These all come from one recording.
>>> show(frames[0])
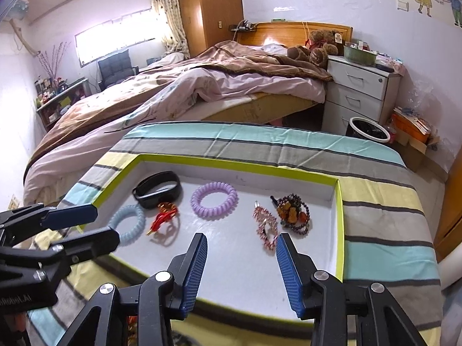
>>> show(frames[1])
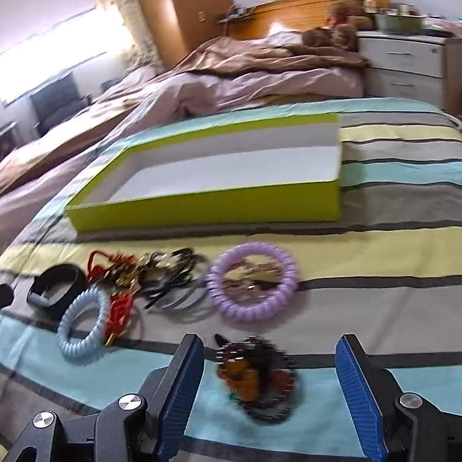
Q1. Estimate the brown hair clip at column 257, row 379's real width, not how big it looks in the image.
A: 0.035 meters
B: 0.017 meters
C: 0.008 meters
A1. A

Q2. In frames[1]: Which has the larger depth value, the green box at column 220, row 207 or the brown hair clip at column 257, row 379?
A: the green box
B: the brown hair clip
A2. A

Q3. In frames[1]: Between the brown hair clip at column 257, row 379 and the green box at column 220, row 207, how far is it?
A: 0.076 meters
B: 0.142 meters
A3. B

